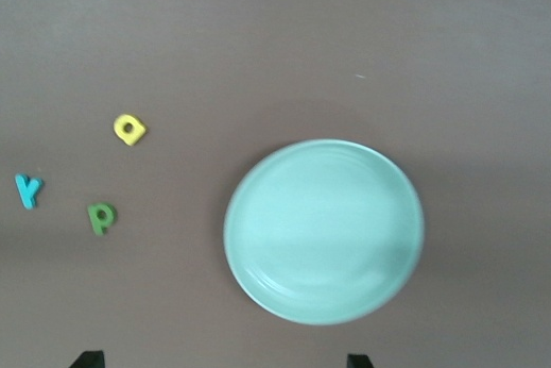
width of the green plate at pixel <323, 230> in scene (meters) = 0.20
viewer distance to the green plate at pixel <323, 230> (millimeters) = 433
